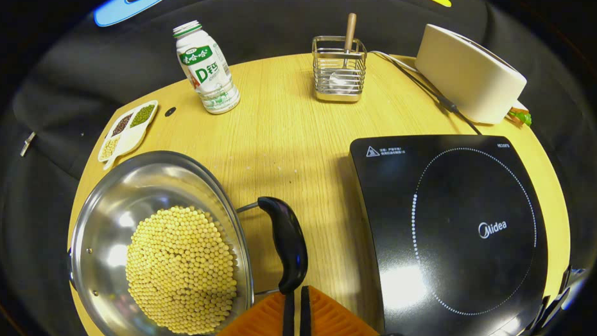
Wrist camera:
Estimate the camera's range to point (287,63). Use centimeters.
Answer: 42.7cm
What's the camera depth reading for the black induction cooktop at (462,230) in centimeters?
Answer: 13.3cm
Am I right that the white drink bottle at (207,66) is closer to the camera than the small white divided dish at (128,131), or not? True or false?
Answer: true
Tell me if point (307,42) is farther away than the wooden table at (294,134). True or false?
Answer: true
